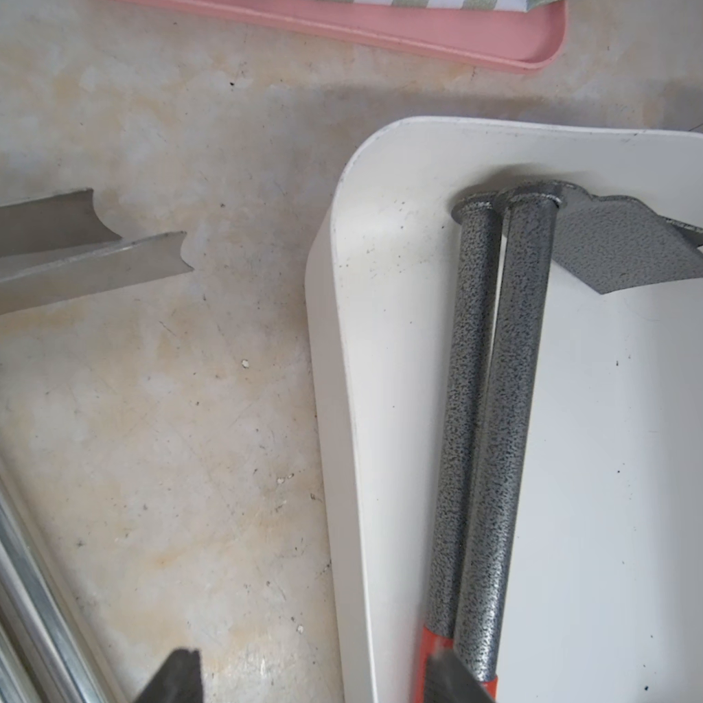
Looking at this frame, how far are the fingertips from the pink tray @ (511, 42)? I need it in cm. 35.5 cm away.
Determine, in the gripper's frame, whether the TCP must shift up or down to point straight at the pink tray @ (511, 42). It's up in the gripper's frame.
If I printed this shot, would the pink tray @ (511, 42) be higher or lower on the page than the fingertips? The pink tray @ (511, 42) is higher in the shot.
